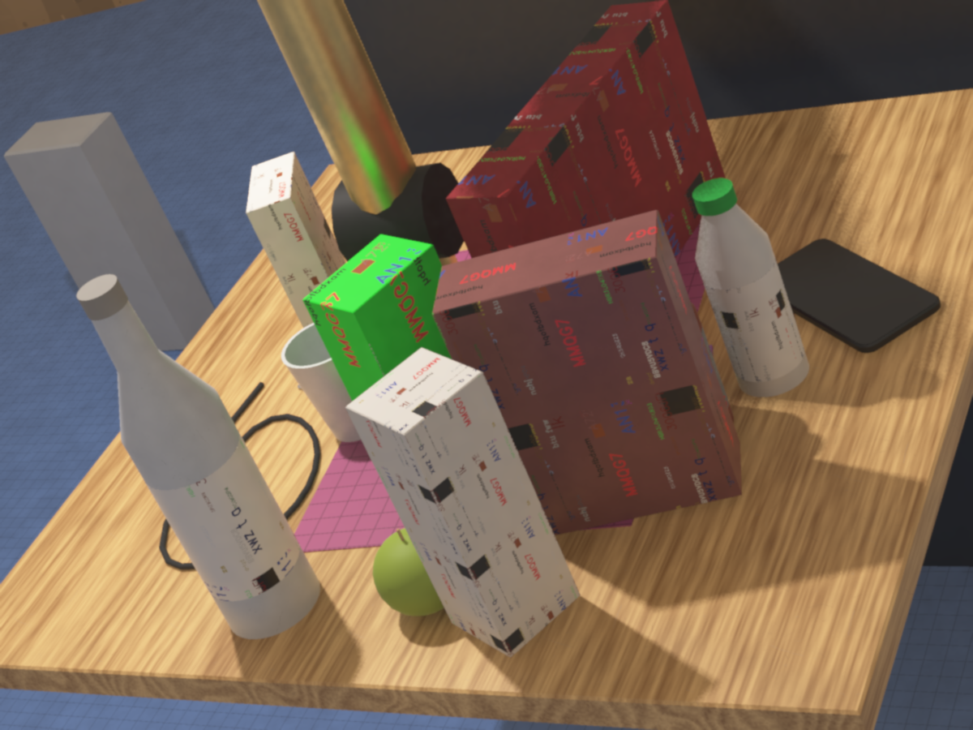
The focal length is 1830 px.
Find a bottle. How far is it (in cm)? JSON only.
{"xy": [747, 294], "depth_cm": 134.3}
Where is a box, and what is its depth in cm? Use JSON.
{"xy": [596, 371], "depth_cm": 125.8}
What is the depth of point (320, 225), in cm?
163.6
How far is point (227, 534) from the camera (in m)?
1.320
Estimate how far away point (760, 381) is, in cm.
138.8
